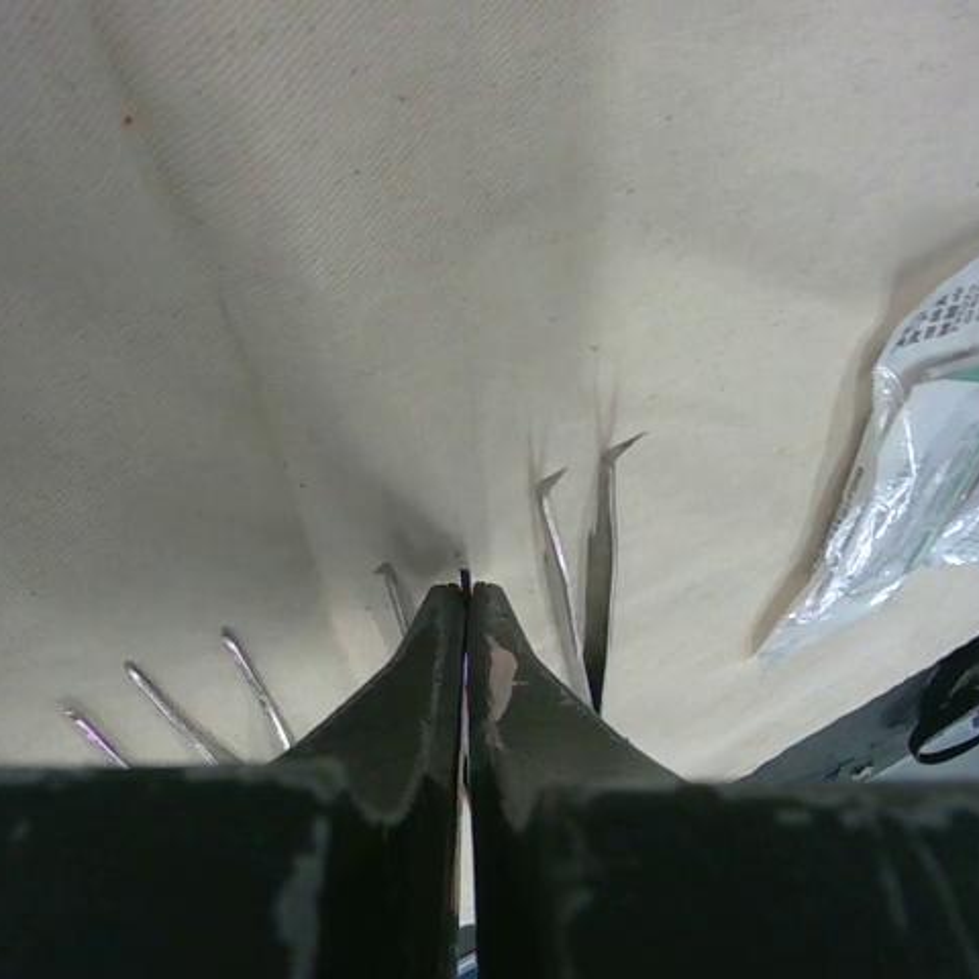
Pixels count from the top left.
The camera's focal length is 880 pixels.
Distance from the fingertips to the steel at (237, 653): 38 millimeters.
